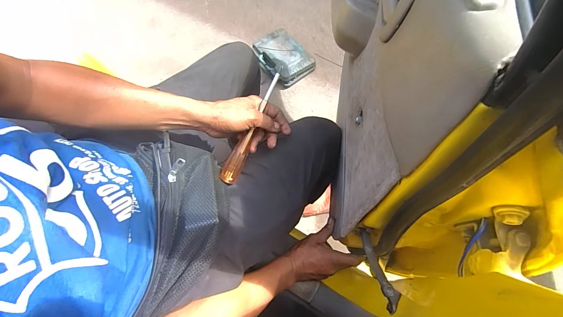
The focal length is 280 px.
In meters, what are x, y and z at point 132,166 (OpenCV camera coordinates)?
(-0.204, 0.012, 0.385)

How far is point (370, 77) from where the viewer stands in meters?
0.441

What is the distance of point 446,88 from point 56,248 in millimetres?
328

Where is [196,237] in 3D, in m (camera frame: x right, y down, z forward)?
(-0.116, 0.108, 0.385)

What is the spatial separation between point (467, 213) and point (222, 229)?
0.965 ft

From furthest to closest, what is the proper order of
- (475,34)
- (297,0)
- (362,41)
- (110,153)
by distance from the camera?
(297,0) → (362,41) → (110,153) → (475,34)

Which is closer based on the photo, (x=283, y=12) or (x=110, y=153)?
(x=110, y=153)

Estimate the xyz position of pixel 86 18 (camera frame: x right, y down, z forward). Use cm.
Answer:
(-90.5, -64.9, 130.4)

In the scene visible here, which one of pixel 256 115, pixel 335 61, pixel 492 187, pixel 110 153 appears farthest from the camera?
pixel 335 61

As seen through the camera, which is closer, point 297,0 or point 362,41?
point 362,41

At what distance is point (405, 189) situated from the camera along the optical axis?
280mm

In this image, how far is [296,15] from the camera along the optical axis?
1332 millimetres

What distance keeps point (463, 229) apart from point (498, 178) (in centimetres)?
10.8

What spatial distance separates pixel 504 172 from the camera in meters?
0.215

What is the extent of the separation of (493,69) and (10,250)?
34.7 cm

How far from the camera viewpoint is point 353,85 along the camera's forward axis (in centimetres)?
54.2

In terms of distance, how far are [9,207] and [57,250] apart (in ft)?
0.162

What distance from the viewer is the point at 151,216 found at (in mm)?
364

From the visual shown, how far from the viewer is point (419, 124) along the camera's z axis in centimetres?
23.5

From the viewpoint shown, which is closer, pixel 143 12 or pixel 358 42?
pixel 358 42

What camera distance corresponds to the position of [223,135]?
46.3cm

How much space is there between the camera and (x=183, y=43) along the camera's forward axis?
1.302m

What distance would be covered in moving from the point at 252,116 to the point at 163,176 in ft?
0.513
